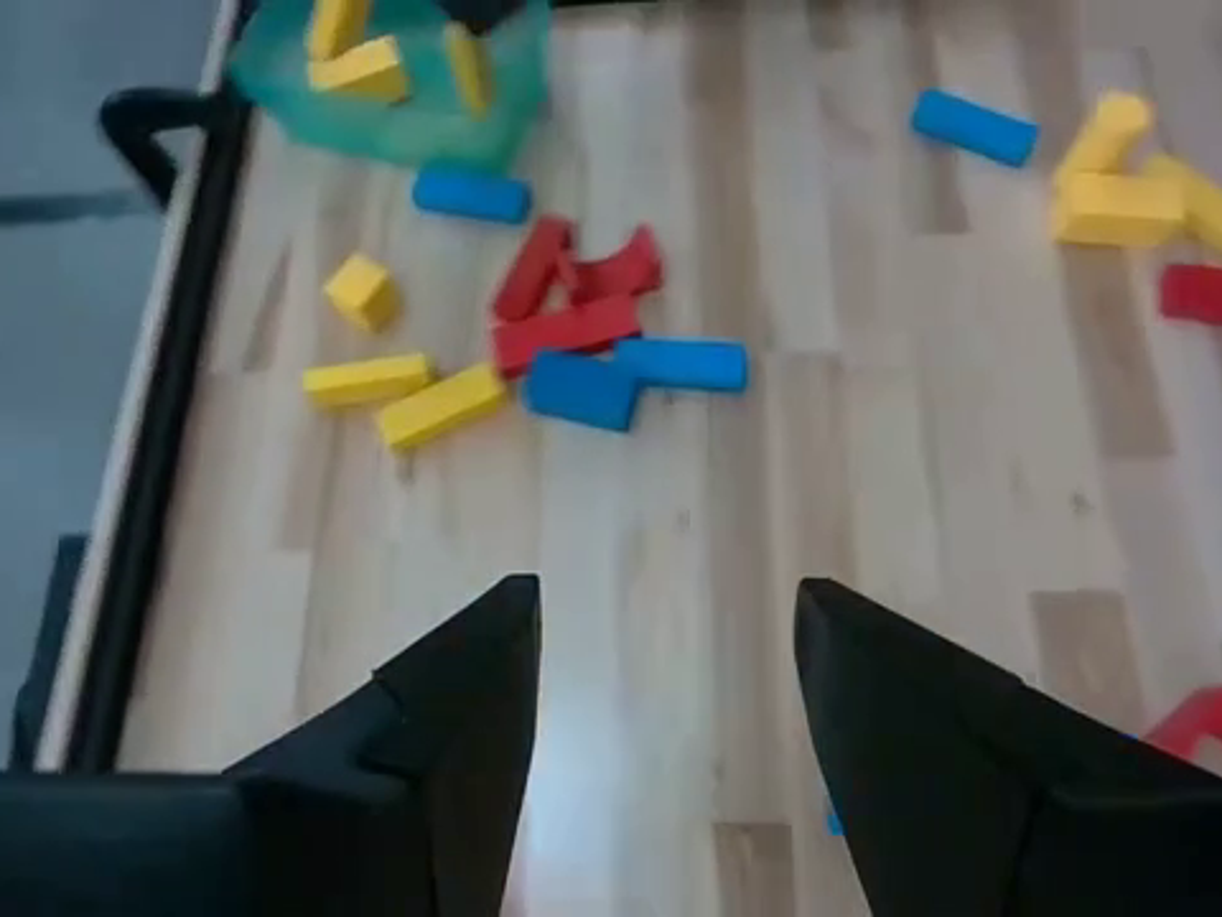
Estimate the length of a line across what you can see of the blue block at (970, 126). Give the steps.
Physical size: about 7.6 cm
Edges: (918, 107), (1033, 149)
Size in pixels = sqrt((1033 - 918)^2 + (149 - 107)^2) = 122 px
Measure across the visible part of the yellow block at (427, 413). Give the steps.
Physical size: about 7.4 cm
Edges: (383, 434), (499, 381)
Size in pixels = sqrt((499 - 383)^2 + (434 - 381)^2) = 128 px
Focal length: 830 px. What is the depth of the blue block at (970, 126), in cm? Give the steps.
Depth = focal length * physical size / size in pixels = 830 * 7.6 / 122 = 51.7 cm
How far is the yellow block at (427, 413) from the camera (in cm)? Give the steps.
Depth = focal length * physical size / size in pixels = 830 * 7.4 / 128 = 48.0 cm
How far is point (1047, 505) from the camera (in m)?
0.447
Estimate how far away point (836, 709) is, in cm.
9.0
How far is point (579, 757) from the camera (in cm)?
42.4
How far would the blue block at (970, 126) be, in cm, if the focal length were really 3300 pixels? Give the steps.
Depth = focal length * physical size / size in pixels = 3300 * 7.6 / 122 = 205.6 cm
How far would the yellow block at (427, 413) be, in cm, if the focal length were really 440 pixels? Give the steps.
Depth = focal length * physical size / size in pixels = 440 * 7.4 / 128 = 25.4 cm
